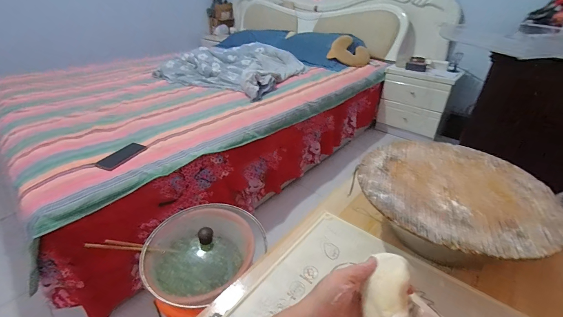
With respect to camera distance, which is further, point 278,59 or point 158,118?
point 278,59

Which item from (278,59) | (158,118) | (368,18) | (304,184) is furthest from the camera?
(368,18)

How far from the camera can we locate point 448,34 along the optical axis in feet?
6.169

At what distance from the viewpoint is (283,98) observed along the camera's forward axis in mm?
1429

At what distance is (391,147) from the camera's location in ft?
2.248

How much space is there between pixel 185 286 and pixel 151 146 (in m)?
0.550

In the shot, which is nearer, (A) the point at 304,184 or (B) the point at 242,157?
(B) the point at 242,157

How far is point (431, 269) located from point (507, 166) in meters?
0.312

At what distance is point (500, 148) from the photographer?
1.009 metres

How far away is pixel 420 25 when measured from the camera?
1.972 metres

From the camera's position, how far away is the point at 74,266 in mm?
823

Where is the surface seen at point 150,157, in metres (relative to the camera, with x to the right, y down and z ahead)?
(-0.475, -0.004, 0.963)

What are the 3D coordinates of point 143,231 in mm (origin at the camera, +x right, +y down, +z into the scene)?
(-486, 259, 939)

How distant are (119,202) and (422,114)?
188.4cm

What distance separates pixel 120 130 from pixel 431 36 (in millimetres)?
2117

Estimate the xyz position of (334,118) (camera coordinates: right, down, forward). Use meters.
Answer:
(0.321, -0.244, 1.613)

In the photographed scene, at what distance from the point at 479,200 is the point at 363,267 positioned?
330mm

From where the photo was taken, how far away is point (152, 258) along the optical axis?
0.729 metres

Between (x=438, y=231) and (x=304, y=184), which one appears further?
(x=304, y=184)

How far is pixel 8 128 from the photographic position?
3.848 feet

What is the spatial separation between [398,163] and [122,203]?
829mm

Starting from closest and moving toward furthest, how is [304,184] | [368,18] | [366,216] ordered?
[366,216]
[304,184]
[368,18]

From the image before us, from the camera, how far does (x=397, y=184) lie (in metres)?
0.549
